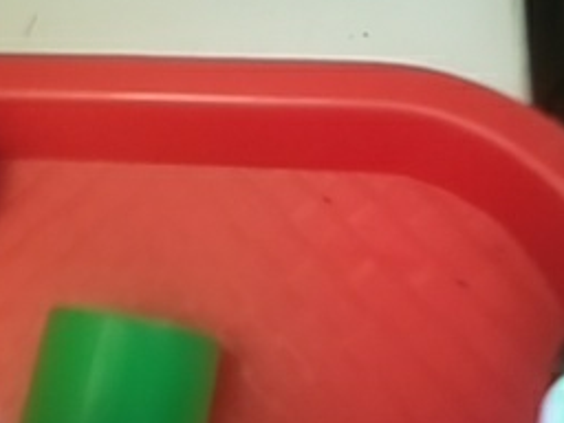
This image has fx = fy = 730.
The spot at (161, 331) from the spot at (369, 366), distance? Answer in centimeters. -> About 4.4 cm.
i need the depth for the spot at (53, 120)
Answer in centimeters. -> About 14.3 cm.
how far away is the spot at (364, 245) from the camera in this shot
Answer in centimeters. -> About 14.5 cm.
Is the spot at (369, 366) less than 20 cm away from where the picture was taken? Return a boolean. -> True
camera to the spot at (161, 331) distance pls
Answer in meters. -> About 0.115 m.
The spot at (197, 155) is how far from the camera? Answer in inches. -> About 5.8 in.
